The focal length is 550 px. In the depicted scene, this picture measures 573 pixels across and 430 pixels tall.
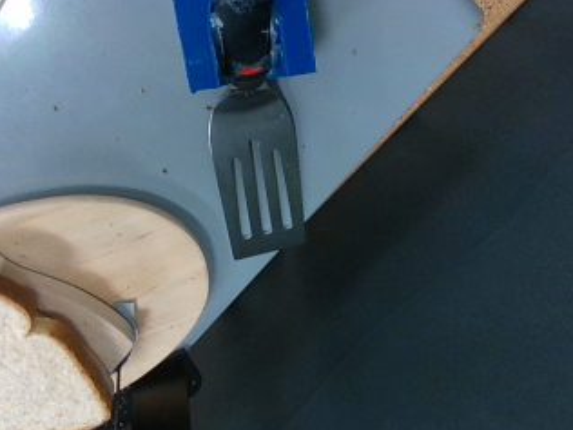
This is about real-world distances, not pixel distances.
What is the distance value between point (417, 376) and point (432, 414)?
0.03 meters

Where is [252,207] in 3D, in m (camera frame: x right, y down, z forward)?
(-0.018, -0.004, 0.295)

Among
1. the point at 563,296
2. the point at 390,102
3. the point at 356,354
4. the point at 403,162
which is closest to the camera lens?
the point at 390,102

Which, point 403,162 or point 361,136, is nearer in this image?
point 361,136

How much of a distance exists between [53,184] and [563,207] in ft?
1.05

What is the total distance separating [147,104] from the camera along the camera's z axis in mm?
258

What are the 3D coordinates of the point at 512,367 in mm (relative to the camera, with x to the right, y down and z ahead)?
(138, 93, 339)

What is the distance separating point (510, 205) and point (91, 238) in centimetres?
29.8

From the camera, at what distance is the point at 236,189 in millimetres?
288

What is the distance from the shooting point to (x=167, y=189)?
0.920 ft

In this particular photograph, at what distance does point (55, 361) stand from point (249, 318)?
319 millimetres

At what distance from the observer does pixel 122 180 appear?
273 millimetres

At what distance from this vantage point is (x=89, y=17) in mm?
236

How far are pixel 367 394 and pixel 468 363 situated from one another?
81mm

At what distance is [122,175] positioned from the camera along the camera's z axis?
0.27 m

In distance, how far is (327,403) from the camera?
0.42 metres

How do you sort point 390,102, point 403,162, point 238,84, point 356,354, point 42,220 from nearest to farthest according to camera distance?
1. point 238,84
2. point 42,220
3. point 390,102
4. point 356,354
5. point 403,162

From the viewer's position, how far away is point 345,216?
1.772 feet

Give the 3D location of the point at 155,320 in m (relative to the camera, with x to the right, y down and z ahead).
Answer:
(-0.070, 0.056, 0.297)

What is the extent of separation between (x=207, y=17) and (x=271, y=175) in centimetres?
10.0

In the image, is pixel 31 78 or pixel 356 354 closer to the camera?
pixel 31 78

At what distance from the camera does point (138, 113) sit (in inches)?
10.20

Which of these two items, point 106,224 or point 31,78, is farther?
point 106,224
